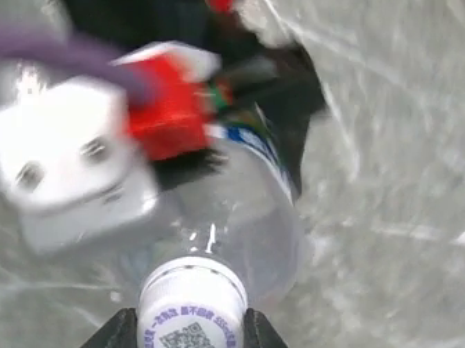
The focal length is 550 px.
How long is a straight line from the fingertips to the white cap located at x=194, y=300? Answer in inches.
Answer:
0.4 inches.
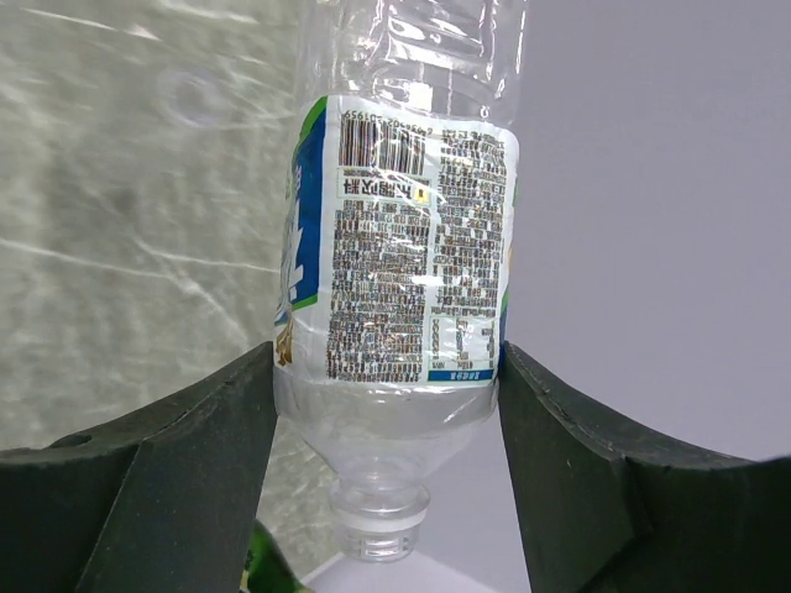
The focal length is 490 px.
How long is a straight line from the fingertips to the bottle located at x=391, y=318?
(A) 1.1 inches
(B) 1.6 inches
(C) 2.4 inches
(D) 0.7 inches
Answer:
(A) 1.1 inches
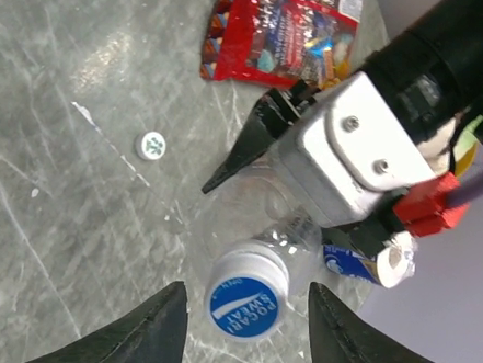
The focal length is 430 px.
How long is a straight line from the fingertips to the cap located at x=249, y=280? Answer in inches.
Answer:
0.2 inches.
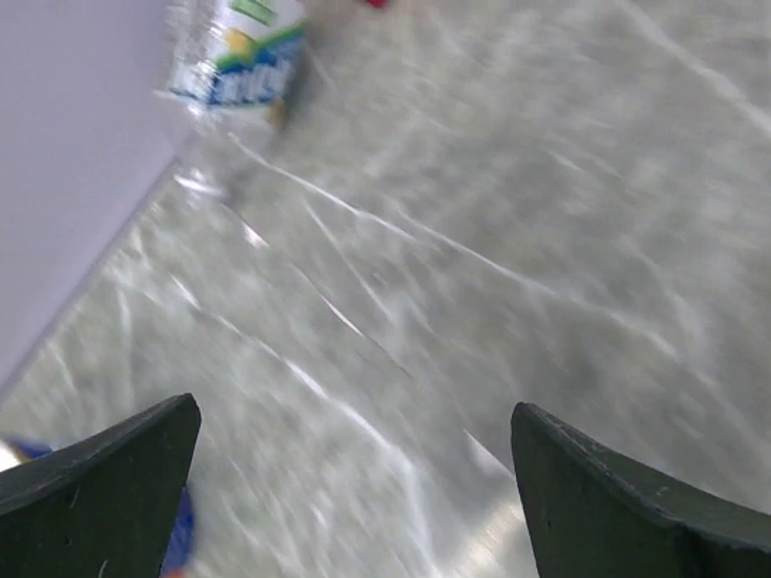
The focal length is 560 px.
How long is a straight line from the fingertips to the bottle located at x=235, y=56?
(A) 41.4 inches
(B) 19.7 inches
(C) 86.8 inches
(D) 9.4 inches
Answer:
(D) 9.4 inches
